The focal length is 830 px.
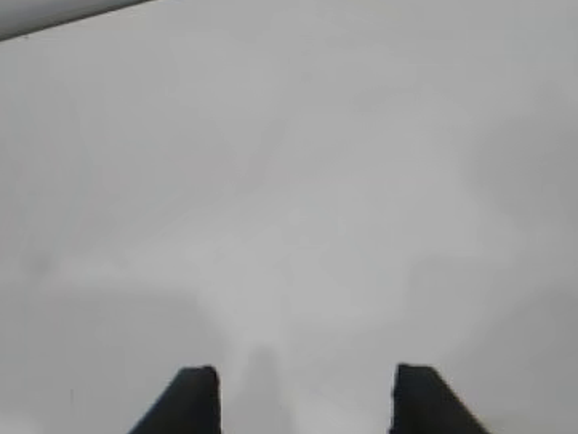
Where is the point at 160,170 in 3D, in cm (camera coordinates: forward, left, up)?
(32.5, 5.0, 1.8)

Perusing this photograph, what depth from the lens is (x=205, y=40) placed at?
358 millimetres

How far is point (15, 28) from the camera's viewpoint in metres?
0.405

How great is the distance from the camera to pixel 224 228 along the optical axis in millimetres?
306

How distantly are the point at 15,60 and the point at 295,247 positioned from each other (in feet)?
0.501

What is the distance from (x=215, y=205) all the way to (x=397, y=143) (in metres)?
0.077

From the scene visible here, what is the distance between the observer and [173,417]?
102mm

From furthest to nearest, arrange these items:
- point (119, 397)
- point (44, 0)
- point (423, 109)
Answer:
1. point (44, 0)
2. point (423, 109)
3. point (119, 397)

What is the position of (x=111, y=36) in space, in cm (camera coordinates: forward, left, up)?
(36.4, 7.7, 7.8)

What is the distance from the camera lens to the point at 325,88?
343 mm

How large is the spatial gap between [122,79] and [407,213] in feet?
0.439

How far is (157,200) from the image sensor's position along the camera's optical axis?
1.043 feet

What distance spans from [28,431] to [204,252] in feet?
0.276

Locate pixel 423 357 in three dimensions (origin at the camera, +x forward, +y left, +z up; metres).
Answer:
(0.289, -0.047, -0.050)

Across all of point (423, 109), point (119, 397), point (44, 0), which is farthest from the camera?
point (44, 0)

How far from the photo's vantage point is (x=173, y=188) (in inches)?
12.61

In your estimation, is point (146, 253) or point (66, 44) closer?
point (146, 253)

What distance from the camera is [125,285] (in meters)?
0.293

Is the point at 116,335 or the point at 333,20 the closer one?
the point at 116,335

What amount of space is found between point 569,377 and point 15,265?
199 mm

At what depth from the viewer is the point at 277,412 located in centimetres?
28.1

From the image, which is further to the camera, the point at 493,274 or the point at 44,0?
the point at 44,0

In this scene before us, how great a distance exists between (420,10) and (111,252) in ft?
0.558
